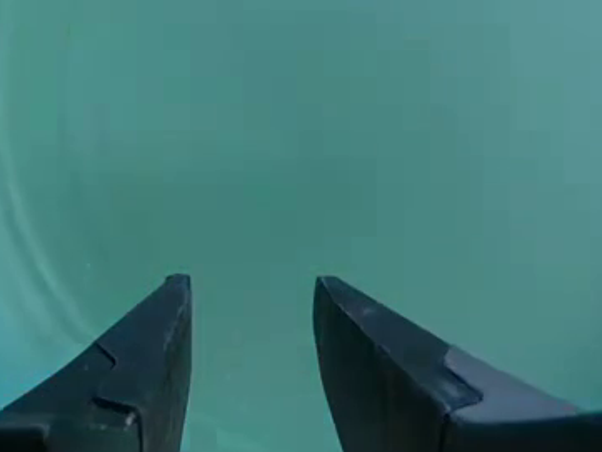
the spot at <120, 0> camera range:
12.9 cm
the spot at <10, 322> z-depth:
13.1 cm
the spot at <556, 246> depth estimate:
15.1 cm
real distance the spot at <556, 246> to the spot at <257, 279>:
7.7 cm
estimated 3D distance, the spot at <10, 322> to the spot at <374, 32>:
11.8 cm
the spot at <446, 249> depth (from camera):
14.8 cm
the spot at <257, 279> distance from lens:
14.3 cm
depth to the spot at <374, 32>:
13.8 cm
